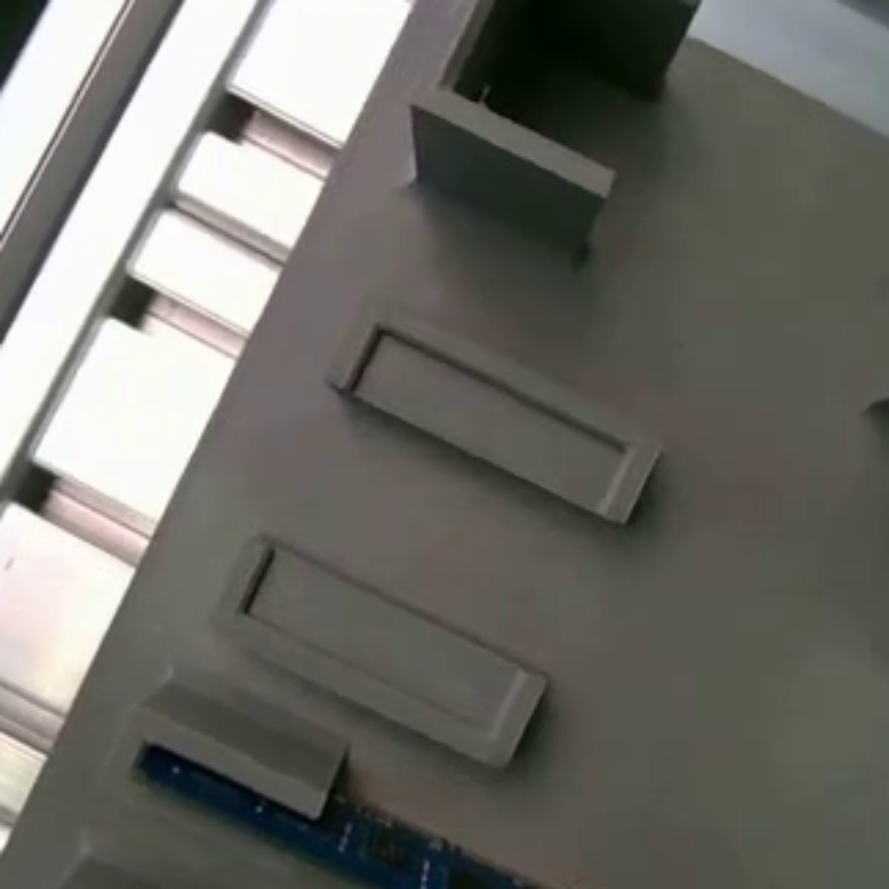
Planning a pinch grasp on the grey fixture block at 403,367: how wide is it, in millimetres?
17 mm
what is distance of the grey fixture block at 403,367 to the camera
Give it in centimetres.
19.1 cm
